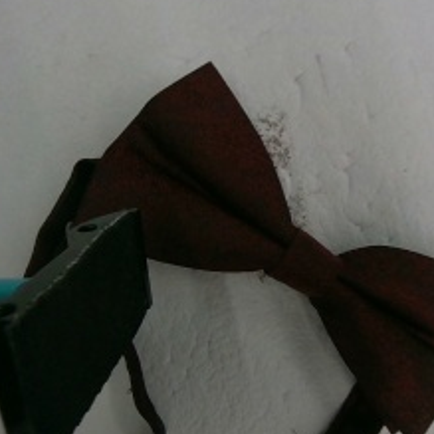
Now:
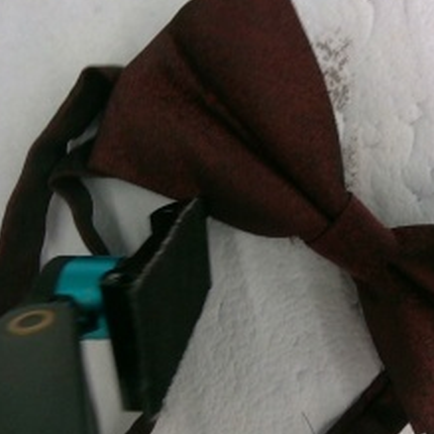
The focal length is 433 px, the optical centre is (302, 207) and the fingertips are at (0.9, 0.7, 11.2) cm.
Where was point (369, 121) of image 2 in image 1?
[310, 173]
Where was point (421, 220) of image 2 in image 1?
[365, 245]
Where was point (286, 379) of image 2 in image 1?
[273, 401]
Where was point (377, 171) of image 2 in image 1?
[323, 212]
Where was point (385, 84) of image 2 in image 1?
[318, 142]
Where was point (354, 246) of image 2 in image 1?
[307, 265]
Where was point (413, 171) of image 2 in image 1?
[352, 207]
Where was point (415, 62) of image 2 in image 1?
[339, 122]
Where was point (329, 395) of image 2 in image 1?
[314, 410]
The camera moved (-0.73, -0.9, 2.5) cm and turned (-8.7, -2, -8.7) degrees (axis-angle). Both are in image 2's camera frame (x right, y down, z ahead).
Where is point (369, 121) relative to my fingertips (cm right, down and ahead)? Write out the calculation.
Match in image 1: (310, 173)
Lens distortion: small
Without the rotation = (310, 173) rotated by (8.7, 2, 8.7) degrees = (336, 109)
Parallax in x = 336 − 369 = -33 px
Pixels from centre = 336 − 302 = 34 px
Depth = (focal length × move right − pixels from centre × move ahead) / parallax = (433 × (-0.73) − 34 × 2.5) / (-33) = (-316.09 − 85) / (-33) = -401.09 / (-33) = 12.2 cm
Right of the camera = (x − centre x) × depth / focal length = (369 − 302) × 12.2 / 433 = 1.9 cm
Down from the camera = (y − centre y) × depth / focal length = (121 − 207) × 12.2 / 433 = -2.4 cm
Offset = (right, down, depth) − fingertips = (1.9, -2.4, 12.2) − (0.9, 0.7, 11.2) = (1.0, -3.1, 1.0) cm
Between the fingers? no
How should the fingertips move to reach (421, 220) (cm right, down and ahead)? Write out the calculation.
Match in image 1: (365, 245)
Lens distortion: small
Without the rotation = (365, 245) rotated by (8.7, 2, 8.7) degrees = (379, 190)
Parallax in x = 379 − 421 = -42 px
Pixels from centre = 379 − 302 = 77 px
Depth = (focal length × move right − pixels from centre × move ahead) / parallax = (433 × (-0.73) − 77 × 2.5) / (-42) = (-316.09 − 192.5) / (-42) = -508.59 / (-42) = 12.1 cm
Right of the camera = (x − centre x) × depth / focal length = (421 − 302) × 12.1 / 433 = 3.3 cm
Down from the camera = (y − centre y) × depth / focal length = (220 − 207) × 12.1 / 433 = 0.4 cm
Offset = (right, down, depth) − fingertips = (3.3, 0.4, 12.1) − (0.9, 0.7, 11.2) = (2.4, -0.3, 0.9) cm
Between the fingers? maybe
